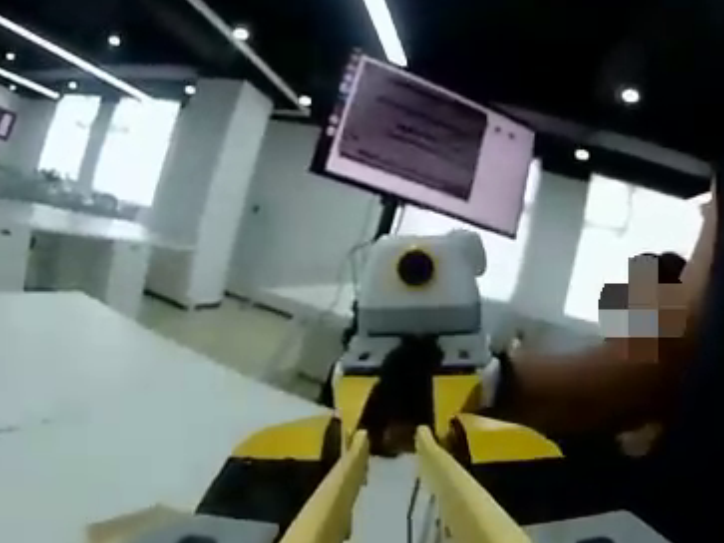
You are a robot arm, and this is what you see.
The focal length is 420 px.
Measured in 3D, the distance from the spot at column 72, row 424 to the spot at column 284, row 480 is 66.9cm.
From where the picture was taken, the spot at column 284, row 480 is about 7.8cm away.
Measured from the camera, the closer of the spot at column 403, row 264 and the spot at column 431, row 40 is the spot at column 403, row 264.
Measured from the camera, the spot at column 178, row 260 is 419.1cm away.
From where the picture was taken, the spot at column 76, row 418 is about 55.0cm away.
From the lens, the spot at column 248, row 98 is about 432.4cm away.
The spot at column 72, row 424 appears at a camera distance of 52.8cm.
